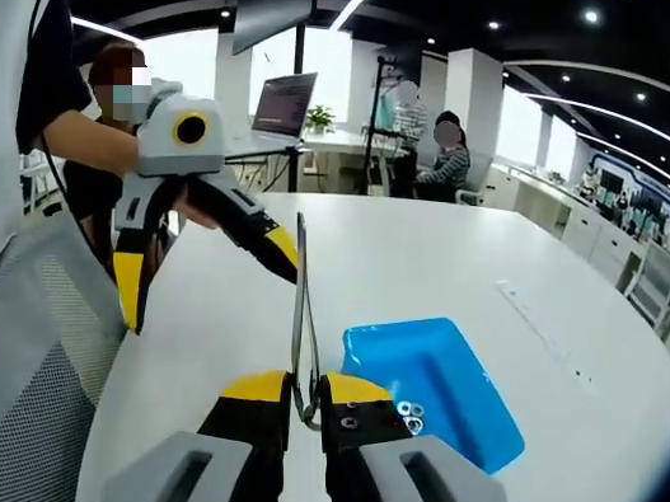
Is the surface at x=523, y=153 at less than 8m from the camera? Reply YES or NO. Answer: YES
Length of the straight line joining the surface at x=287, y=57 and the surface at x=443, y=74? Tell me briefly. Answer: About 2.63m, straight-line.
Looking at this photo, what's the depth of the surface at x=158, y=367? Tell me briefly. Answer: Approximately 0.21m.
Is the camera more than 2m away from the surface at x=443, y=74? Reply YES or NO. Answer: YES
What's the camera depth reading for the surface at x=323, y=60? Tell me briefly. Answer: Roughly 3.45m from the viewpoint.
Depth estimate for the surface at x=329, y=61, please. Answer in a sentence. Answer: The depth is 3.48m.
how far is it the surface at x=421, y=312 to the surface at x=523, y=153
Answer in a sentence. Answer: I'd say 5.50m.
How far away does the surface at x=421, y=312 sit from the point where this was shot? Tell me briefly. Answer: 0.35m, roughly.
